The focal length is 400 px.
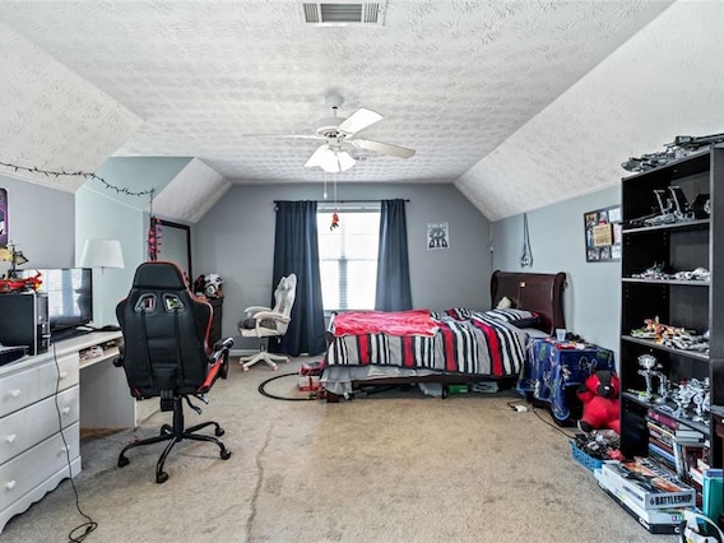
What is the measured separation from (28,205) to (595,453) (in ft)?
13.7

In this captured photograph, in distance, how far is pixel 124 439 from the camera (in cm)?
309

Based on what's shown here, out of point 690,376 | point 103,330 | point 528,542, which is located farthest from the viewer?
point 103,330

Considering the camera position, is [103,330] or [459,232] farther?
[459,232]

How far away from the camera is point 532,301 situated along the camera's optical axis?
185 inches

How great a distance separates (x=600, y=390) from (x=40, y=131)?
431 centimetres

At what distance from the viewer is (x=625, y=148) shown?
117 inches

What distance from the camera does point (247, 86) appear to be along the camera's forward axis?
9.10 ft

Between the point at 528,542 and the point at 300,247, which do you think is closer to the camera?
the point at 528,542

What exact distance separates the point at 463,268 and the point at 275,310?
292 cm

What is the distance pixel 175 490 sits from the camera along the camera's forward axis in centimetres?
239

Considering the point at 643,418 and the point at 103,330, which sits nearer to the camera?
the point at 643,418

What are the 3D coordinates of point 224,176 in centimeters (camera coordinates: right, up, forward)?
(-189, 131, 552)

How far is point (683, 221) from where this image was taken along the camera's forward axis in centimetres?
222

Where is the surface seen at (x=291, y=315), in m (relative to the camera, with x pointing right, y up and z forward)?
(-1.05, -0.65, 5.96)

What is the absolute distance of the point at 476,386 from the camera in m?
4.21

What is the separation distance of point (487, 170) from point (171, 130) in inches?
137

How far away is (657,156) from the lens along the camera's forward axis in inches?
92.4

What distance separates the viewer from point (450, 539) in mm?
1971

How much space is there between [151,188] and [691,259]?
4875 mm

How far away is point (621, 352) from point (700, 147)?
4.19 ft

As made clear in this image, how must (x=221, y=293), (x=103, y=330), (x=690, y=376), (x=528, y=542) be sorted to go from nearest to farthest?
1. (x=528, y=542)
2. (x=690, y=376)
3. (x=103, y=330)
4. (x=221, y=293)

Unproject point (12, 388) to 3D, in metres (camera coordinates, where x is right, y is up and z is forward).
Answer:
(-1.82, -0.61, 2.05)
